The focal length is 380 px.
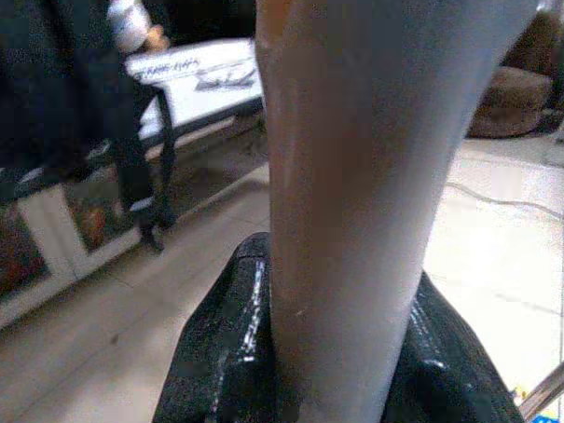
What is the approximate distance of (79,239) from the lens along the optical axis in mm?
1155

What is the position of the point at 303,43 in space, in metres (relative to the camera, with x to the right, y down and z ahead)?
(0.003, -0.022, 0.049)

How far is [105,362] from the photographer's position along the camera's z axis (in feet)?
3.192

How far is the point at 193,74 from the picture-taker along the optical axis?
910mm

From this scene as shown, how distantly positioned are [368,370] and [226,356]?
0.86 inches

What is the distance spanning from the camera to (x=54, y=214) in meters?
1.057

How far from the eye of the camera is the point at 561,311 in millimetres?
1001

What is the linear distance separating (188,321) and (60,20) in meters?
0.393

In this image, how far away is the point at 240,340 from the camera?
5.6 centimetres

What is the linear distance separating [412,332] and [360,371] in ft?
0.033

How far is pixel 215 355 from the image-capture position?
0.055 m

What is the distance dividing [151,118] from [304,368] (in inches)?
22.30

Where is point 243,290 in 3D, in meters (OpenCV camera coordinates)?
(-0.007, 0.014, 0.068)

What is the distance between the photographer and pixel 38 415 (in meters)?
0.864

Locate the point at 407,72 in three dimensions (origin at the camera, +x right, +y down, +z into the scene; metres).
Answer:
(0.016, -0.018, 0.049)

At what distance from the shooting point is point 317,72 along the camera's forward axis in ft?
0.165

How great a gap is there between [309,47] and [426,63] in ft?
0.050
